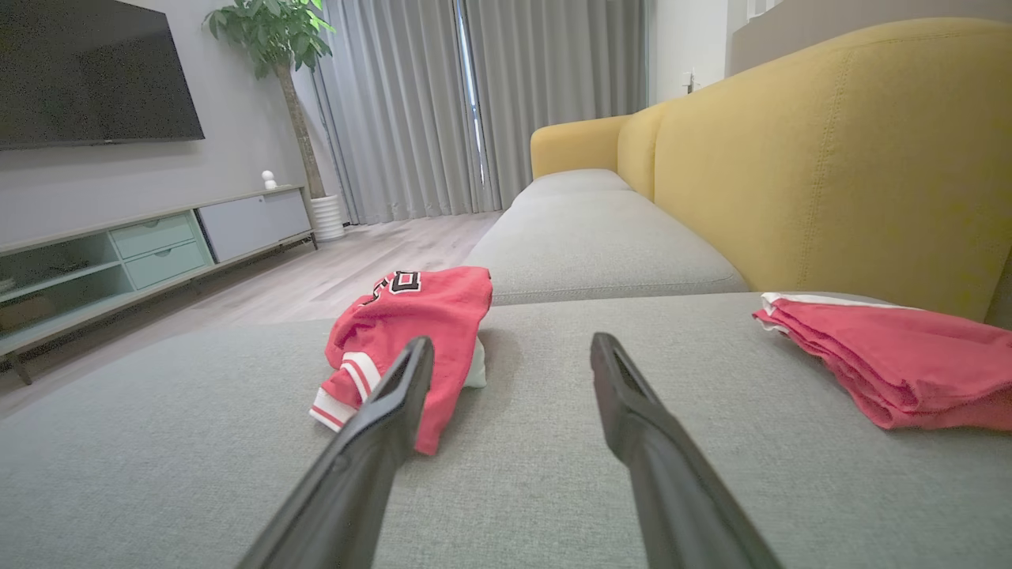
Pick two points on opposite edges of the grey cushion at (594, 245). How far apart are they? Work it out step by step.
Real size ≈ 49.8 cm
Endpoints: (471, 252), (703, 239)
Apparent size = √((703 − 471)² + (252 − 239)²) = 232 px
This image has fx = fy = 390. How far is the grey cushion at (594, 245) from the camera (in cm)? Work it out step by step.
Depth = focal length × real size / apparent size = 390 × 49.8 / 232 = 83.7 cm
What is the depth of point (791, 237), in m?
0.580
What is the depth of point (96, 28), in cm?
180.6
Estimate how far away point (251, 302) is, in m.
2.014
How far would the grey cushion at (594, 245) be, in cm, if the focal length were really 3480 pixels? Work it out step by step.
Depth = focal length × real size / apparent size = 3480 × 49.8 / 232 = 747.0 cm
